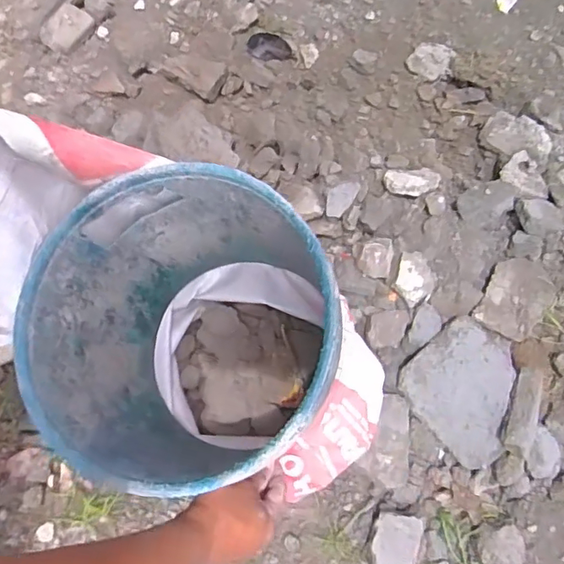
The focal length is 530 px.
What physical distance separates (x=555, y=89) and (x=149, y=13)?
961mm

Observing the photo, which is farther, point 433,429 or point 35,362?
point 433,429

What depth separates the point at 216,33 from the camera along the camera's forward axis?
1201 millimetres

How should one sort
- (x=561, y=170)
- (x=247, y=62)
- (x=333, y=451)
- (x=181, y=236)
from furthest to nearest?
(x=247, y=62) → (x=561, y=170) → (x=333, y=451) → (x=181, y=236)

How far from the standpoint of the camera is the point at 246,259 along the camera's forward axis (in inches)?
30.23

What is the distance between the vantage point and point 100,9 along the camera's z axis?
4.173 feet

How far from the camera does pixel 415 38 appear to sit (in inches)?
49.10

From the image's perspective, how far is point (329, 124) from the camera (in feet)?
3.61

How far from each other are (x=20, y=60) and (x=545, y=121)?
1186 millimetres

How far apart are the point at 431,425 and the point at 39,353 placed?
620 millimetres

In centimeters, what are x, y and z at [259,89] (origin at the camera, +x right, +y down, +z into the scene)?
(-4.9, -42.5, 115.7)

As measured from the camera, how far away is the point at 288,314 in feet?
2.45

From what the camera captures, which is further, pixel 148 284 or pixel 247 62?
pixel 247 62

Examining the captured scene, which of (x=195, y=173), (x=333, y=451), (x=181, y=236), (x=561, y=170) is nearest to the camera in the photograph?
(x=195, y=173)

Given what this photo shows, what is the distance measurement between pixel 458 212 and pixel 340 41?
54.4 centimetres

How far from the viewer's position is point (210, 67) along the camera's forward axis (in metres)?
1.09

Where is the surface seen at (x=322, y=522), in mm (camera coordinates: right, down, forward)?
(64, 384, 840)

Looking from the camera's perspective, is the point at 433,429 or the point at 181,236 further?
the point at 433,429

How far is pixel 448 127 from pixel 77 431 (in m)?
0.98

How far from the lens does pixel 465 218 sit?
3.109 feet

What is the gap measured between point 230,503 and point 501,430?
534mm

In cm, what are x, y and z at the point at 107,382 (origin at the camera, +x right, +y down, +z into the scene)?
(-20.9, 12.0, 63.1)

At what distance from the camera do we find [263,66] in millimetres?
1183
